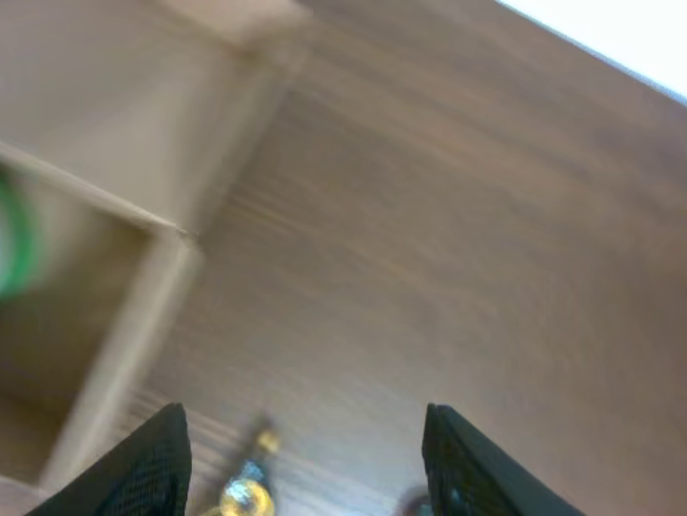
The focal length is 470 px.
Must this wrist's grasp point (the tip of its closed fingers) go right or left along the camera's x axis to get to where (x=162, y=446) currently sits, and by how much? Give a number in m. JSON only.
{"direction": "left", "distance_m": 0.023}

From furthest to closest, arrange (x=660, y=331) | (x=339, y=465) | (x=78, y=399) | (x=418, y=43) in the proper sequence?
(x=660, y=331) > (x=418, y=43) > (x=339, y=465) > (x=78, y=399)

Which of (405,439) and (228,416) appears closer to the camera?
(228,416)

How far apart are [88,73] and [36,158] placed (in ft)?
0.216

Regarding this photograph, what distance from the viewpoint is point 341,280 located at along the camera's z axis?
0.335 m

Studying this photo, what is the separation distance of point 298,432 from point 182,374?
0.088 meters

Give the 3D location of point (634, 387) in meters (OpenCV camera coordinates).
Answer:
(0.230, 0.103, 0.383)

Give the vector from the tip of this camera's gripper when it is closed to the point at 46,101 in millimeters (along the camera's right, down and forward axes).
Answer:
(-143, -114, 129)

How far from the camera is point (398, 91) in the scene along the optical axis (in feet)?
1.181

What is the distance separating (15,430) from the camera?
27.5 cm

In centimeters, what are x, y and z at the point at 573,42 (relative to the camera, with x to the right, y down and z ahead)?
(19.2, -18.1, 40.2)

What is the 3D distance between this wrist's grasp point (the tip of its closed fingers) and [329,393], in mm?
238

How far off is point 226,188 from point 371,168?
10.7 centimetres

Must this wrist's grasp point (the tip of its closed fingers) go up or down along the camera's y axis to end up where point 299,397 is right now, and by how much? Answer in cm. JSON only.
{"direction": "down", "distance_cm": 6.2}

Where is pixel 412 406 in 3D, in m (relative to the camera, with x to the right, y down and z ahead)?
(0.049, 0.106, 0.338)

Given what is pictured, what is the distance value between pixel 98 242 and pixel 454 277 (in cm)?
25.4

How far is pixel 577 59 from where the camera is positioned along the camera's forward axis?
40.2 cm

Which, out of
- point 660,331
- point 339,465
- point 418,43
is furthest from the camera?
point 660,331

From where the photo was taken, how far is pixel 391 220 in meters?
0.349

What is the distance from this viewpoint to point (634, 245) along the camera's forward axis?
15.61 inches

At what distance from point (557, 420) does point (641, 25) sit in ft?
1.013

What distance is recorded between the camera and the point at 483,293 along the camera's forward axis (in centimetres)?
36.0

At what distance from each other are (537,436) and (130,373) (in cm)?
29.8

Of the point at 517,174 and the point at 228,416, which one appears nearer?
the point at 228,416

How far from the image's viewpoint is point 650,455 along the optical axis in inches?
14.98

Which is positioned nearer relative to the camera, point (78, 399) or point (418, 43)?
point (78, 399)

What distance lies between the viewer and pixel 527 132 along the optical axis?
38.3 cm
